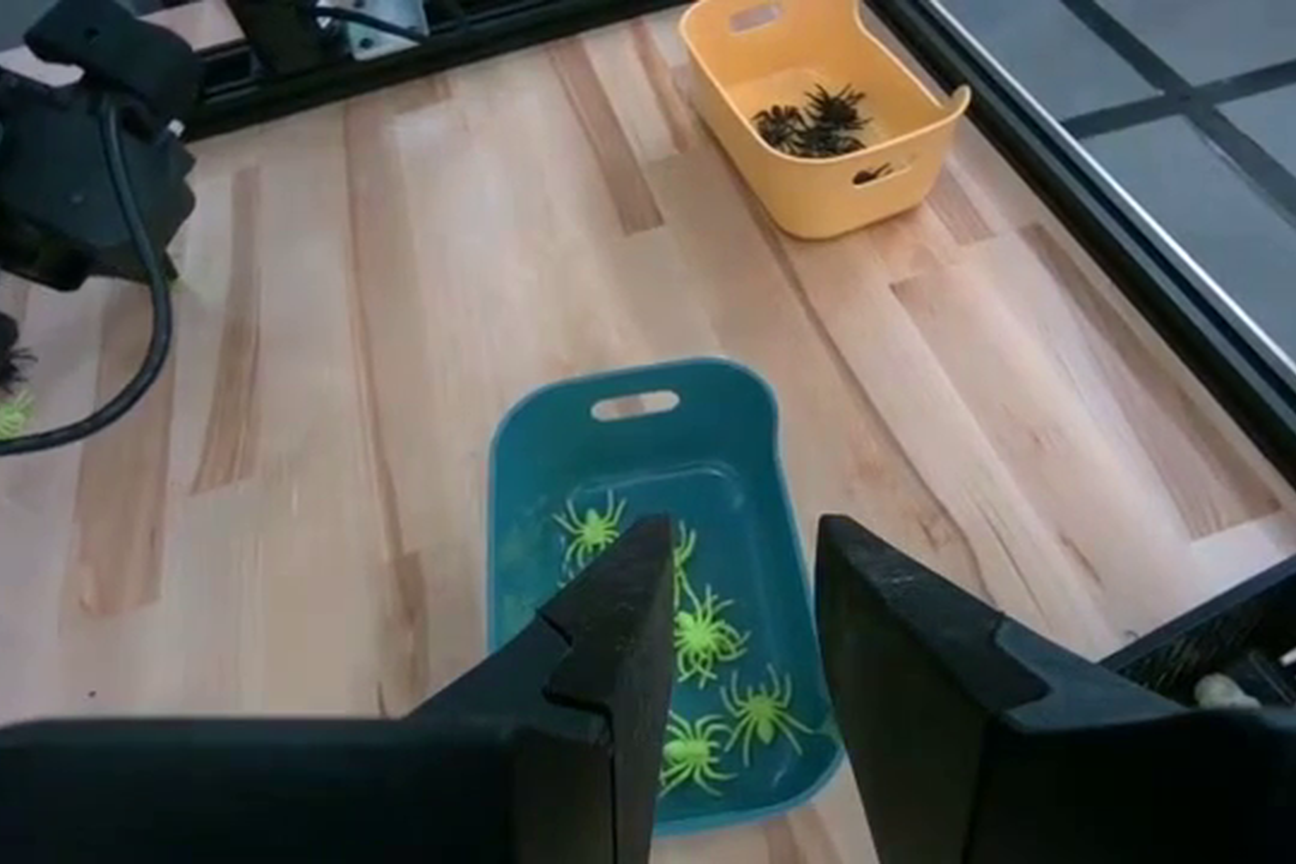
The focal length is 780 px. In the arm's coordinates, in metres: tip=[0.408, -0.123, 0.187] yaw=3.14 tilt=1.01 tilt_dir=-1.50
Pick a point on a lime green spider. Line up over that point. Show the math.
Lime green spider: at (757, 709)
Spot straight below the gripper: (782, 791)
Offset right in the image ≈ -0.007 m
Offset up in the image ≈ 0.033 m
Image right, in the arm's axes = (cos(yaw), sin(yaw)) = (cos(3.14), sin(3.14)) = (-1.000, 0.002)
Image up, in the arm's axes = (-sin(yaw), cos(yaw)) = (-0.002, -1.000)
Move = offset right * image right + offset up * image up = -0.007 * (-1.000, 0.002) + 0.033 * (-0.002, -1.000) = (0.007, -0.033) m
New position = tip + move = (0.408, -0.123) + (0.007, -0.033) = (0.415, -0.156) m
Distance to move = sqrt(0.007^2 + (-0.033)^2) = 0.034 m
Lined up already (within 0.02 m)? 0.034 >= 0.02, so no
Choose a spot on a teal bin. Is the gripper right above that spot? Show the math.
Teal bin: at (682, 459)
Spot straight below the gripper: (782, 791)
Offset right in the image ≈ -0.032 m
Offset up in the image ≈ 0.132 m
Image right, in the arm's axes = (cos(yaw), sin(yaw)) = (cos(3.14), sin(3.14)) = (-1.000, 0.002)
Image up, in the arm's axes = (-sin(yaw), cos(yaw)) = (-0.002, -1.000)
Move = offset right * image right + offset up * image up = -0.032 * (-1.000, 0.002) + 0.132 * (-0.002, -1.000) = (0.032, -0.132) m
New position = tip + move = (0.408, -0.123) + (0.032, -0.132) = (0.440, -0.255) m
Distance to move = sqrt(0.032^2 + (-0.132)^2) = 0.136 m
Lined up (within 0.02 m)? 0.136 >= 0.02, so no
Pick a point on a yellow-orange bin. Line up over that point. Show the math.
Yellow-orange bin: at (769, 46)
Spot straight below the gripper: (782, 791)
Offset right in the image ≈ 0.020 m
Offset up in the image ≈ 0.395 m
Image right, in the arm's axes = (cos(yaw), sin(yaw)) = (cos(3.14), sin(3.14)) = (-1.000, 0.002)
Image up, in the arm's axes = (-sin(yaw), cos(yaw)) = (-0.002, -1.000)
Move = offset right * image right + offset up * image up = 0.020 * (-1.000, 0.002) + 0.395 * (-0.002, -1.000) = (-0.021, -0.395) m
New position = tip + move = (0.408, -0.123) + (-0.021, -0.395) = (0.387, -0.518) m
Distance to move = sqrt((-0.021)^2 + (-0.395)^2) = 0.396 m
Lined up already (within 0.02 m)? 0.396 >= 0.02, so no
